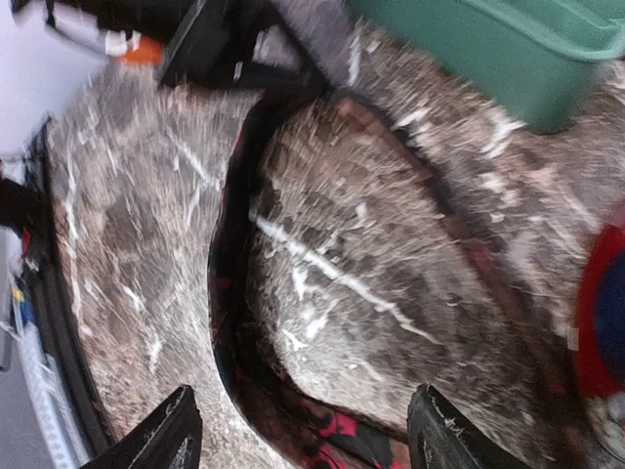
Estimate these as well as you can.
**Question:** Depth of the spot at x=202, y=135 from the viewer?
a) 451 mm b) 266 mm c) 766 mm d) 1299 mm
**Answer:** b

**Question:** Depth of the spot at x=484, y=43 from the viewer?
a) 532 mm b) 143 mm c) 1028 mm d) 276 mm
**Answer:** b

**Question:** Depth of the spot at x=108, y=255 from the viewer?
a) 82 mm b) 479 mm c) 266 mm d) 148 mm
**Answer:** c

